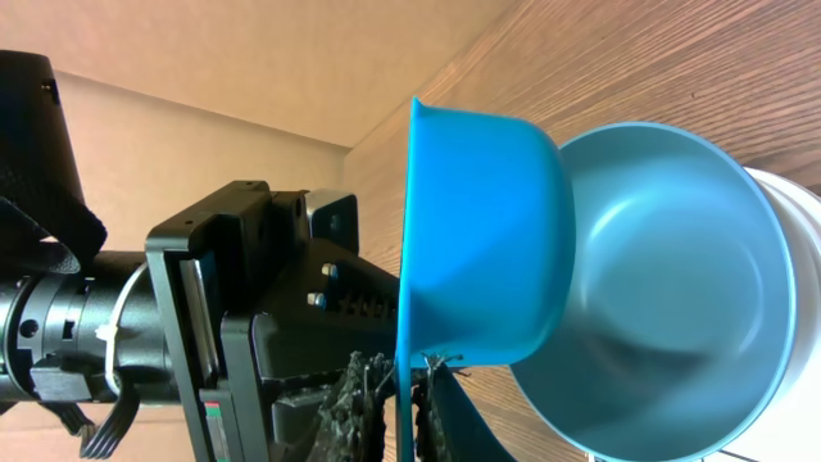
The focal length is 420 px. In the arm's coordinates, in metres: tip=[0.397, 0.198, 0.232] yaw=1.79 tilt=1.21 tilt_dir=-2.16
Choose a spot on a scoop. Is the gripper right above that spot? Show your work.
Scoop: at (480, 231)
Spot straight below the gripper: (796, 374)
Gap right in the image ≈ 0.017 m (measured in the arm's xy plane; from this camera angle, the point appears left of the landing spot)
Gap up in the image ≈ 0.032 m
Image right, in the arm's axes = (cos(yaw), sin(yaw)) = (cos(1.79), sin(1.79)) = (-0.217, 0.976)
Image up, in the arm's axes = (-sin(yaw), cos(yaw)) = (-0.976, -0.217)
Move = gap right × image right + gap up × image up = 0.017 × (-0.217, 0.976) + 0.032 × (-0.976, -0.217) = (-0.035, 0.010) m
Target = tip + move = (0.397, 0.198) + (-0.035, 0.010) = (0.362, 0.208) m
Length of the move = √((-0.035)² + 0.010²) = 0.036 m
Lined up (within 0.02 m)? 0.036 ≥ 0.02, so no
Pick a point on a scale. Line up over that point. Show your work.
Scale: at (802, 218)
Spot straight below the gripper: (796, 374)
Gap right in the image ≈ 0.015 m
Gap up in the image ≈ 0.070 m
Image right, in the arm's axes = (cos(yaw), sin(yaw)) = (cos(1.79), sin(1.79)) = (-0.217, 0.976)
Image up, in the arm's axes = (-sin(yaw), cos(yaw)) = (-0.976, -0.217)
Move = gap right × image right + gap up × image up = 0.015 × (-0.217, 0.976) + 0.070 × (-0.976, -0.217) = (-0.072, -0.001) m
Target = tip + move = (0.397, 0.198) + (-0.072, -0.001) = (0.325, 0.197) m
Length of the move = √((-0.072)² + (-0.001)²) = 0.072 m
Lined up to begin with (within 0.02 m)? 0.072 ≥ 0.02, so no
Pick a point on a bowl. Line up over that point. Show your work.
Bowl: at (680, 284)
Spot straight below the gripper: (796, 374)
Gap right in the image ≈ -0.047 m
Gap up in the image ≈ 0.049 m
Image right, in the arm's axes = (cos(yaw), sin(yaw)) = (cos(1.79), sin(1.79)) = (-0.217, 0.976)
Image up, in the arm's axes = (-sin(yaw), cos(yaw)) = (-0.976, -0.217)
Move = gap right × image right + gap up × image up = -0.047 × (-0.217, 0.976) + 0.049 × (-0.976, -0.217) = (-0.038, -0.057) m
Target = tip + move = (0.397, 0.198) + (-0.038, -0.057) = (0.359, 0.141) m
Length of the move = √((-0.038)² + (-0.057)²) = 0.069 m
Lined up to begin with (within 0.02 m)? 0.069 ≥ 0.02, so no
